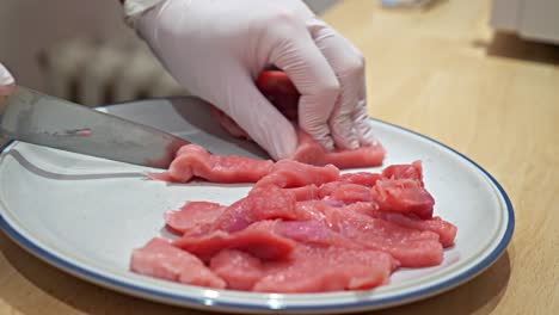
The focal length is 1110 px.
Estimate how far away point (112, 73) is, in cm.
90.4
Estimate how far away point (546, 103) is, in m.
0.741
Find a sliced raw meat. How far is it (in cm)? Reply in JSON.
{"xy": [306, 142], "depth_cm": 61.0}
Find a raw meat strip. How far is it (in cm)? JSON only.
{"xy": [376, 233], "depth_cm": 52.1}
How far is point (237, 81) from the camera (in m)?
0.613
